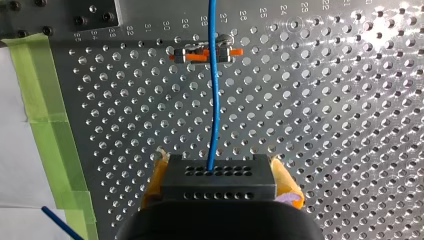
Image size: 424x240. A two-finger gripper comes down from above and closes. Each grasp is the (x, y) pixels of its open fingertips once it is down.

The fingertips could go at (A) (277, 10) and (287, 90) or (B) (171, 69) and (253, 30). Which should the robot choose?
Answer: B

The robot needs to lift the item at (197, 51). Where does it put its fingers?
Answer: [[192, 82], [229, 21]]

